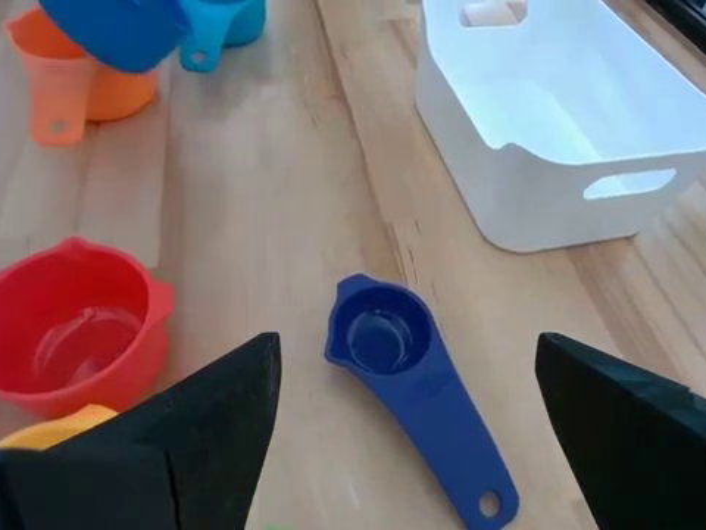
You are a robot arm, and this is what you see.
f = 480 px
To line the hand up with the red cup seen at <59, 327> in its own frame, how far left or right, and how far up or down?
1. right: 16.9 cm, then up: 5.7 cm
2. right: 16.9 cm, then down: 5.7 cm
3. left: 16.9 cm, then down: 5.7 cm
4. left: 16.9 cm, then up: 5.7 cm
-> 3.
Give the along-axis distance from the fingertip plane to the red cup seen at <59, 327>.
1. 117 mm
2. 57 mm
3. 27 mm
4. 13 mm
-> 1.
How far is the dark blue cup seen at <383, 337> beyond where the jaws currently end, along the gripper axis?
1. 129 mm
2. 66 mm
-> 1.
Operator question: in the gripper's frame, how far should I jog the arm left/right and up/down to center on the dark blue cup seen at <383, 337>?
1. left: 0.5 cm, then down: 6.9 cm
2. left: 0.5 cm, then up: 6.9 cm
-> 1.
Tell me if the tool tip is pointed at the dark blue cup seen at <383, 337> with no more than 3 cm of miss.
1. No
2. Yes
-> 1.
